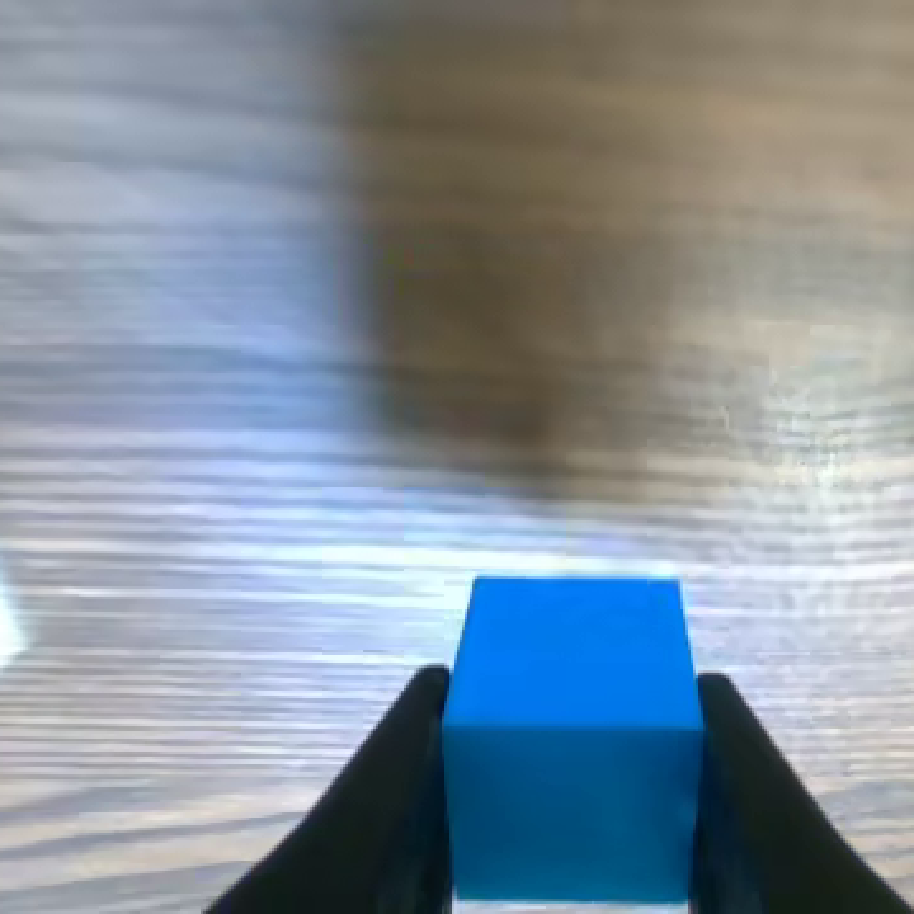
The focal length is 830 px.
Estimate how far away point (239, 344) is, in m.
0.119
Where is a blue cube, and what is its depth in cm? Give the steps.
Pixel: (575, 707)
Edge pixels: (445, 741), (702, 741)
Size in the image = 702 - 445 = 257 px
True size ≈ 2.5 cm
Distance from the camera = focal length * true size / size in the image = 830 * 2.5 / 257 = 8.1 cm
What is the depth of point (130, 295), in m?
0.116
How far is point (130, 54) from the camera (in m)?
0.103
